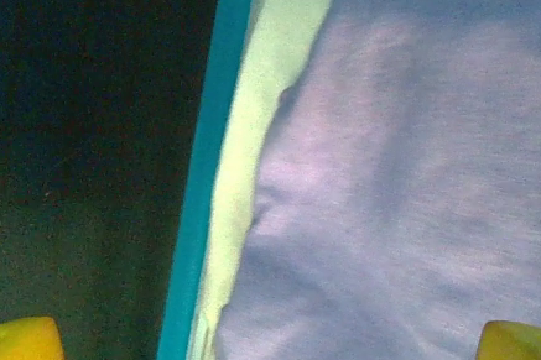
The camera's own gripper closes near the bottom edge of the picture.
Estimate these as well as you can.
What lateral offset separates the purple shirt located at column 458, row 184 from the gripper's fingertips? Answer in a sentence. To line the gripper up with the purple shirt located at column 458, row 184, it needs to move 56 millimeters right.
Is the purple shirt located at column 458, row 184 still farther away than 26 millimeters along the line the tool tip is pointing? Yes.
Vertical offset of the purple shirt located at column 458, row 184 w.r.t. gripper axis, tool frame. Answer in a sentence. To bring the jaws onto the purple shirt located at column 458, row 184 vertically in the wrist view, the gripper should travel 5 millimeters up.
